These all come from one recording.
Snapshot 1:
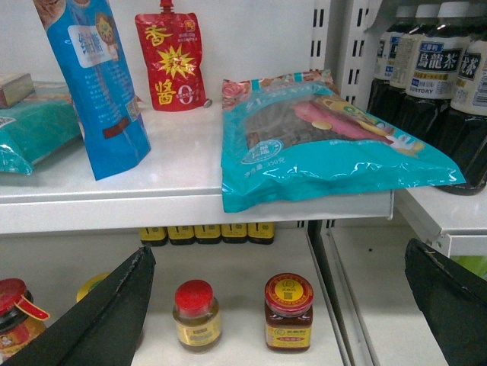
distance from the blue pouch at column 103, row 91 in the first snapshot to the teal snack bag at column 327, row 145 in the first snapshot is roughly 21.4 cm
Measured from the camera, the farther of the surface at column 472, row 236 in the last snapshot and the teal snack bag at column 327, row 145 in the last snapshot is the surface at column 472, row 236 in the last snapshot.
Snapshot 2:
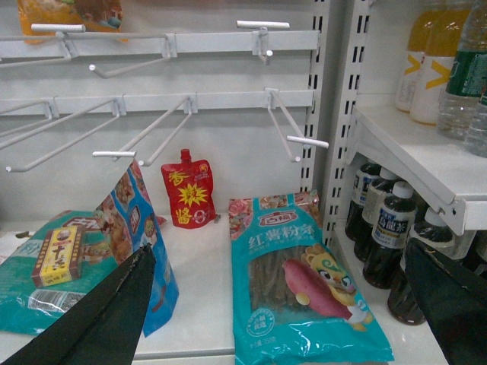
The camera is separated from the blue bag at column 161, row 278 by 45.2 cm.
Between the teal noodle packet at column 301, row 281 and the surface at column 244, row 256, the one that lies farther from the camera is the surface at column 244, row 256.
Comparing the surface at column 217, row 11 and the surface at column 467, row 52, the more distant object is the surface at column 217, row 11.
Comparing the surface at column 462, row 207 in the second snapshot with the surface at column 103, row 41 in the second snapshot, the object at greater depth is the surface at column 103, row 41 in the second snapshot.
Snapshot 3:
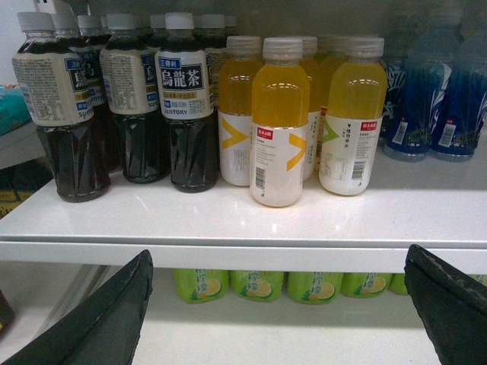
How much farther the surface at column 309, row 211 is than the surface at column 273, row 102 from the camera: 5.5 cm.
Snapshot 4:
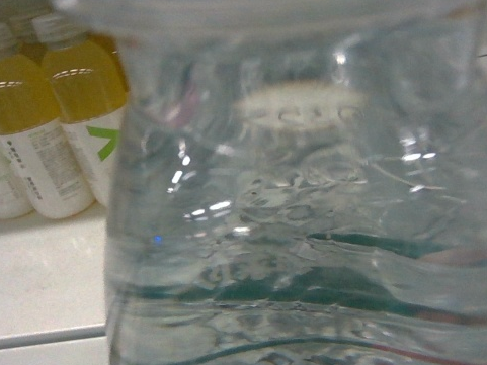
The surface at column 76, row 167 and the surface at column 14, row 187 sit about 7.5 cm from each other.
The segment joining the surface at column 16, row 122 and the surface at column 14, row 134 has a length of 1.0 cm.
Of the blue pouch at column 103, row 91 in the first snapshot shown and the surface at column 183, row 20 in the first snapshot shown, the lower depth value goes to the blue pouch at column 103, row 91 in the first snapshot shown.
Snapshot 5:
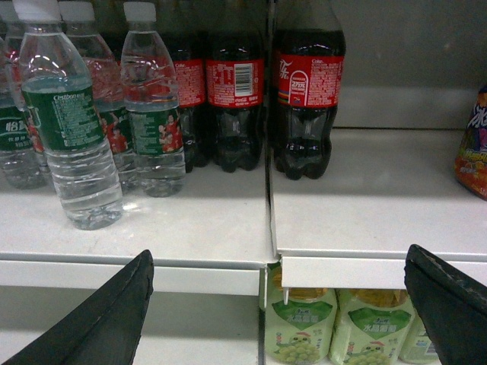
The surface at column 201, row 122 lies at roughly 43.1 cm from the camera.
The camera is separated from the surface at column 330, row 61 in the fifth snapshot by 34.9 cm.
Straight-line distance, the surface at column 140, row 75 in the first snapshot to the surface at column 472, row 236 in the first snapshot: 54.9 cm.
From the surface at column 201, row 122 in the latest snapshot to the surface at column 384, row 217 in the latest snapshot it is 26.9 cm.
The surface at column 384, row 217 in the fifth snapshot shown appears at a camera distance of 35.0 cm.
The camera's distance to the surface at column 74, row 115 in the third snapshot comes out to 33.5 cm.
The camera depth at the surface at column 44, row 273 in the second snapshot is 43.9 cm.
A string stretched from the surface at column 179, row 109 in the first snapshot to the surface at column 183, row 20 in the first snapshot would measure 14.1 cm.
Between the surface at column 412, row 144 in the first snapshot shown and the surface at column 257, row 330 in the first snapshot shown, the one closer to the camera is the surface at column 412, row 144 in the first snapshot shown.
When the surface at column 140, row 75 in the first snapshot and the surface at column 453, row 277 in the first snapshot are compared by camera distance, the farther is the surface at column 140, row 75 in the first snapshot.
